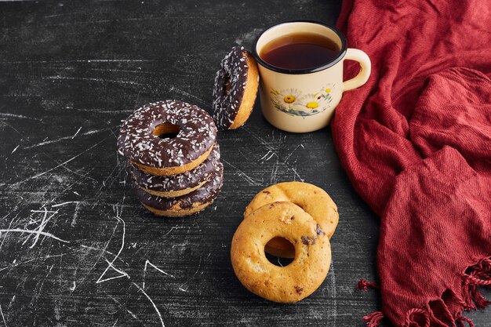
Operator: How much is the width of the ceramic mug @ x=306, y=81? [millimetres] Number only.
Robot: 91
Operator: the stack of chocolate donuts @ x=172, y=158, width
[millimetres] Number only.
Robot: 74
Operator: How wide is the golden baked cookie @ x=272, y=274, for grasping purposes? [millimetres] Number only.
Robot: 75
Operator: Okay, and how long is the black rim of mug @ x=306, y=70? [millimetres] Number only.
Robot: 80
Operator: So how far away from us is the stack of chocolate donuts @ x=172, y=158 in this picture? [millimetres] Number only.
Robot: 608
